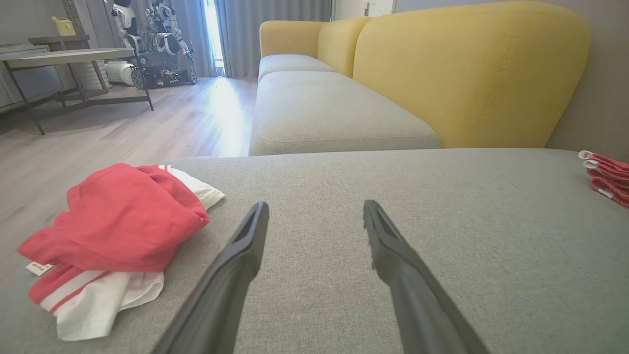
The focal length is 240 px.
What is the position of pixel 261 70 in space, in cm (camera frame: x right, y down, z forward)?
(-41.7, -92.5, 188.0)

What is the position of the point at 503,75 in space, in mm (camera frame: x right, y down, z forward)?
(469, -279, 576)

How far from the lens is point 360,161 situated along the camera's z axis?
439 mm

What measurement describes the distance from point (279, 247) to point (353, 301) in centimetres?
9.3

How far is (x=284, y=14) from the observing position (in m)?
3.146

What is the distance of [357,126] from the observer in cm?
68.1

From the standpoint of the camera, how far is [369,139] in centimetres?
65.8

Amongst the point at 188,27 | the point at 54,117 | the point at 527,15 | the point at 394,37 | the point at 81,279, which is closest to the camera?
the point at 81,279

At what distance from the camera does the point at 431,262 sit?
0.245 meters

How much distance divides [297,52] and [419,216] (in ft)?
9.154

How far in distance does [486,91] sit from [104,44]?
13.089 ft

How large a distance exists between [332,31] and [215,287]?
7.645 feet

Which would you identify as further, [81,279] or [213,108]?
[213,108]

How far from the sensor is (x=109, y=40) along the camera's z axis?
2789mm

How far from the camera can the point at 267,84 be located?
116.2cm

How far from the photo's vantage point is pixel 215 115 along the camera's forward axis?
6.088ft

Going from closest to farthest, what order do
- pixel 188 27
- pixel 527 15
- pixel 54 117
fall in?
1. pixel 527 15
2. pixel 54 117
3. pixel 188 27

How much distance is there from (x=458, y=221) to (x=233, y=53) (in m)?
3.756

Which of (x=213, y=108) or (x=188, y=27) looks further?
(x=188, y=27)

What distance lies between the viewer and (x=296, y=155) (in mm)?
483

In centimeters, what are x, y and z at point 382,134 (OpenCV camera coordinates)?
(18.8, -14.9, 67.0)

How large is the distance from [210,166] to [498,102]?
0.713m

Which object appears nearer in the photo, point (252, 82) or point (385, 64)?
point (385, 64)
